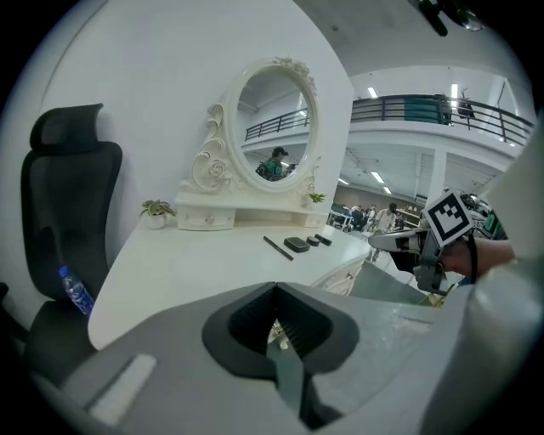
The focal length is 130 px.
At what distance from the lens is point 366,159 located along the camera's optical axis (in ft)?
10.51

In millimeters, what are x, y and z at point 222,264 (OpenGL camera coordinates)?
(-105, -93, -246)

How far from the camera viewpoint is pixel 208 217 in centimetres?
34.2

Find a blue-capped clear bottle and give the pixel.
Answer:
(75, 291)

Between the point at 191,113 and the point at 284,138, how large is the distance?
14.195 ft

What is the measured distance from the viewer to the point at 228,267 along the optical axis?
244mm

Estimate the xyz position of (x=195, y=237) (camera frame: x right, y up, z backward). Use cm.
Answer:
(-20.8, -4.8, -30.9)

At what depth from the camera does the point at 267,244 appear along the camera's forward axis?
1.238 ft

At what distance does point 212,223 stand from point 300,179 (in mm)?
501

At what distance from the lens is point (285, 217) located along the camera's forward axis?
0.70m

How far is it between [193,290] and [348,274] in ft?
1.78

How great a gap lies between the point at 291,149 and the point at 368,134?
8.032ft

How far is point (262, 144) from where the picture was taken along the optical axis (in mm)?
4630

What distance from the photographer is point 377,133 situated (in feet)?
6.25

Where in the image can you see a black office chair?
[69, 196]

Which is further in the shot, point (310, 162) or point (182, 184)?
point (310, 162)

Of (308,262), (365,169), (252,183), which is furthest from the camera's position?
(365,169)

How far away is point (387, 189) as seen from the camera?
3.84 meters

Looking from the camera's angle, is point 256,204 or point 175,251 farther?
point 256,204
